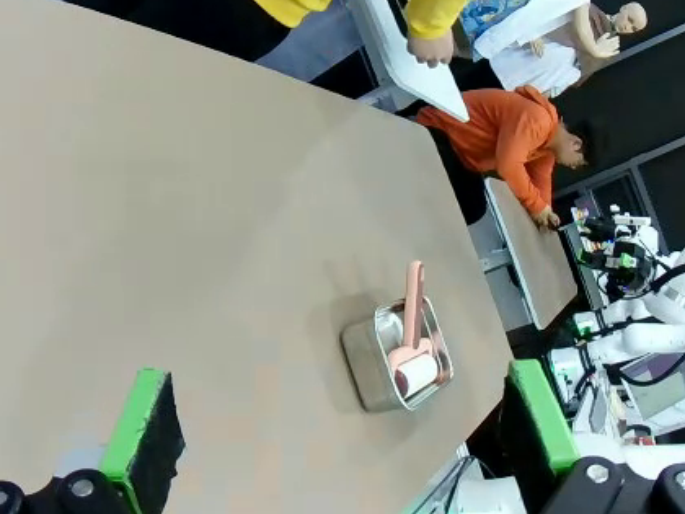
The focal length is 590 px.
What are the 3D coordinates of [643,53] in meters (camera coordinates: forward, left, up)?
(4.099, -2.409, 1.583)

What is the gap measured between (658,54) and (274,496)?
4.72m

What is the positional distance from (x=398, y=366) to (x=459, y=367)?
0.30m

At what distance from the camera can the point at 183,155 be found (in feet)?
1.84

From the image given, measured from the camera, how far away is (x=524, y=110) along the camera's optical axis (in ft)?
7.87

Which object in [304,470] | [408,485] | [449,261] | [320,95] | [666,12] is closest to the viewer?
[304,470]

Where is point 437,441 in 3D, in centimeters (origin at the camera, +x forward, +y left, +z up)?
(81.0, -13.6, -26.3)

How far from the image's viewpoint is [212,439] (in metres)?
0.47

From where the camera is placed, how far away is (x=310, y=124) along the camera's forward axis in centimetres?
81.6

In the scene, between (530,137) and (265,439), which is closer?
(265,439)

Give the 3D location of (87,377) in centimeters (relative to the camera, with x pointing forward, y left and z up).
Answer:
(39.0, 18.1, -8.8)

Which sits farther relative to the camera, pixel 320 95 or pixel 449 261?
pixel 449 261

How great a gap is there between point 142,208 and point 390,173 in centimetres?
58.1

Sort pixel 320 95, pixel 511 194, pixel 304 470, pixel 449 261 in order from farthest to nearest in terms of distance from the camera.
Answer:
pixel 511 194 > pixel 449 261 > pixel 320 95 > pixel 304 470

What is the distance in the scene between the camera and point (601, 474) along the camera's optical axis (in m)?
0.10

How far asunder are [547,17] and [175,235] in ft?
5.87

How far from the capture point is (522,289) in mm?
2086

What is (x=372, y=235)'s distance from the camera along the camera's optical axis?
86.3cm

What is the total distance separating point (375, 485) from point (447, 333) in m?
0.39

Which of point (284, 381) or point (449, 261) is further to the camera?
point (449, 261)

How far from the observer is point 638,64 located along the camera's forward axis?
413.8 cm

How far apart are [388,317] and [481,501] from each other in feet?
1.94

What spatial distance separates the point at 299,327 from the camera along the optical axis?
62.9 cm
